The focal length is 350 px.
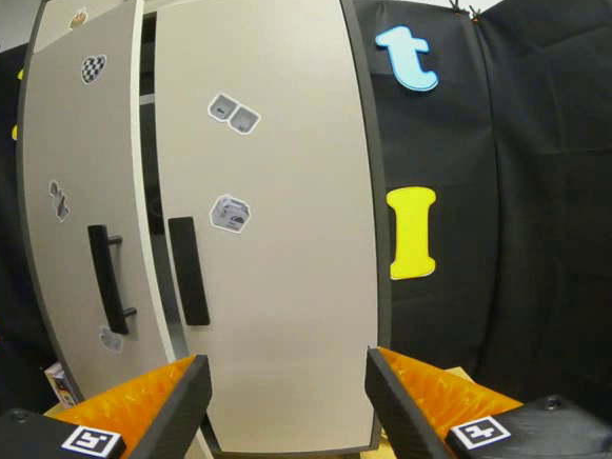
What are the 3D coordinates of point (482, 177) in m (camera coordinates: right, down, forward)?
(0.618, -0.192, 1.043)

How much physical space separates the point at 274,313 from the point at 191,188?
197 millimetres

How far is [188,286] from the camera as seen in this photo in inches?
15.08

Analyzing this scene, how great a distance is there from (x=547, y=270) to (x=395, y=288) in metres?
0.515

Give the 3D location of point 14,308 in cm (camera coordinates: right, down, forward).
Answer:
(-89.1, 30.8, 72.7)

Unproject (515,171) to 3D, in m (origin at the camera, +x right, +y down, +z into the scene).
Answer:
(0.711, -0.205, 0.963)

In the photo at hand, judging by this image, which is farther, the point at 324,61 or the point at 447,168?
the point at 447,168

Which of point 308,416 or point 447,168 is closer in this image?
point 308,416

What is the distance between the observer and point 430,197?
3.406 feet

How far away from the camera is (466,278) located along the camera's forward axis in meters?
1.084

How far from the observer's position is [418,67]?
0.970m

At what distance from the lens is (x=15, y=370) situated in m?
0.678

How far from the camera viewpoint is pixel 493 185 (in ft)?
3.443

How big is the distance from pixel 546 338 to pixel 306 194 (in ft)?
3.329

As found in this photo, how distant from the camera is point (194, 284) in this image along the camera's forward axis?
0.383m

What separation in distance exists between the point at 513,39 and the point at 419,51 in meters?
0.357

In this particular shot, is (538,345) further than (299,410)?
Yes

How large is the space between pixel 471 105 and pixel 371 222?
0.928 m

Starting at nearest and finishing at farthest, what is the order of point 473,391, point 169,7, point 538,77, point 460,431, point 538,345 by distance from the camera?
point 460,431, point 473,391, point 169,7, point 538,77, point 538,345

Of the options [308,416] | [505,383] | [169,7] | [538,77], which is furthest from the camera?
[505,383]

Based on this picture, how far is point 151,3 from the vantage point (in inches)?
14.02

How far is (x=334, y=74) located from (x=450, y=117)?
816 millimetres

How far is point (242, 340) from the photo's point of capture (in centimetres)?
40.7
